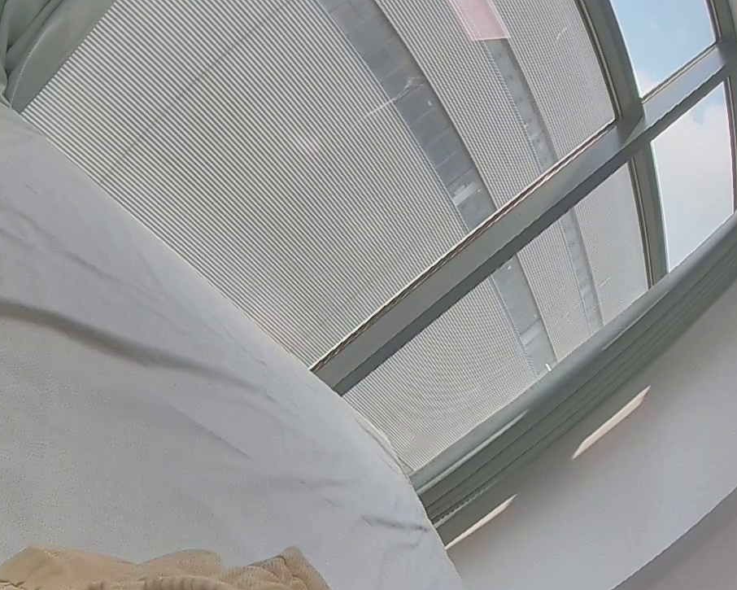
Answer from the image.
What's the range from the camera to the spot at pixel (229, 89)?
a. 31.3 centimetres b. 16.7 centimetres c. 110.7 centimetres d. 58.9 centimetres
c
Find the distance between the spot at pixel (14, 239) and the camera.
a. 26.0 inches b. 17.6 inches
b
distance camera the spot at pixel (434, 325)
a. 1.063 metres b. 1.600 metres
b
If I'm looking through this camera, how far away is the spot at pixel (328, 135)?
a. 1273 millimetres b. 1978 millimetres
a
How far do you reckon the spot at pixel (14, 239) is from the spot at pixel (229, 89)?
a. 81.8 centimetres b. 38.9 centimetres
a
